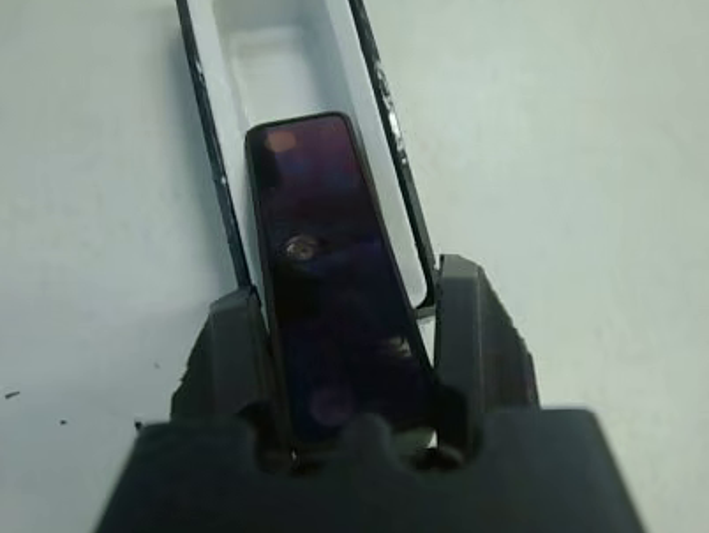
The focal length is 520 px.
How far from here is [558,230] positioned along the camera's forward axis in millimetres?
161

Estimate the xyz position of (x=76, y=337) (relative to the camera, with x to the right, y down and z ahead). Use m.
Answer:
(-0.072, 0.019, 0.138)

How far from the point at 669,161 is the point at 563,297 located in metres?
0.06

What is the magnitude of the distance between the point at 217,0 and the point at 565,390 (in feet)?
0.47

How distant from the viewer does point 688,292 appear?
160 mm

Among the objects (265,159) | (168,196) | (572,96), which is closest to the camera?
(265,159)

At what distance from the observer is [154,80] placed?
159 millimetres

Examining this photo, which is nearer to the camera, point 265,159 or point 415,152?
point 265,159

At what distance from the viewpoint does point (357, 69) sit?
5.58 inches

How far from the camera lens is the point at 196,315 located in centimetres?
14.2

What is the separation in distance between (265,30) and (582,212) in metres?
0.11

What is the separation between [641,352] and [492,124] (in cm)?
8.4

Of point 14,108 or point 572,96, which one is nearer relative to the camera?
point 14,108

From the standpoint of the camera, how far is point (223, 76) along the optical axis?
137 mm

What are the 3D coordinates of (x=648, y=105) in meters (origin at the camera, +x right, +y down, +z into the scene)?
(0.099, -0.055, 0.177)

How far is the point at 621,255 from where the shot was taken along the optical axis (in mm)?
161

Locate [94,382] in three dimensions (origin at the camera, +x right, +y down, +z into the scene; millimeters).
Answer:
(-66, 30, 135)

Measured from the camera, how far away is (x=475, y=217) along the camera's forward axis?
0.16 meters

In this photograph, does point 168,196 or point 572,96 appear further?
point 572,96

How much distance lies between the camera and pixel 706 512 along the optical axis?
0.14 metres

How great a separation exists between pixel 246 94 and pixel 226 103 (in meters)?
0.02

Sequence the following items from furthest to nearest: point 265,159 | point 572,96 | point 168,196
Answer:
1. point 572,96
2. point 168,196
3. point 265,159

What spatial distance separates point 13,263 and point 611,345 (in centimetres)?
16.9
